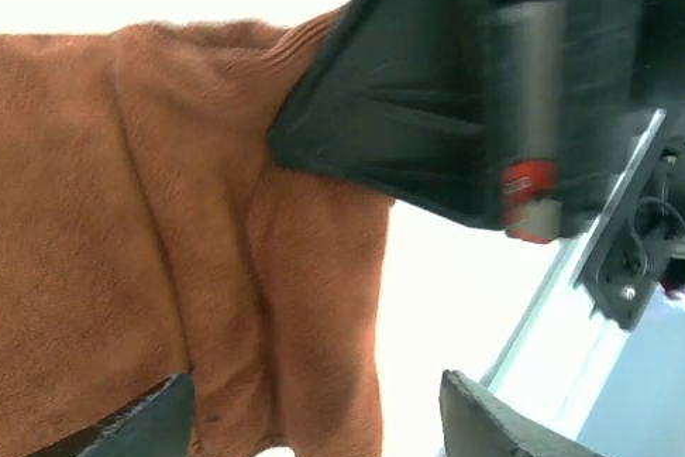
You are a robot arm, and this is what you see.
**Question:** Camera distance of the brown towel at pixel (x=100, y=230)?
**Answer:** 15.5 cm

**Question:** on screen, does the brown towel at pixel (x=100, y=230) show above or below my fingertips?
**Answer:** above

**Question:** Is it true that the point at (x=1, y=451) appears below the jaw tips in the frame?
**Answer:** yes

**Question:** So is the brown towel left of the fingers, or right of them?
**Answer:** left

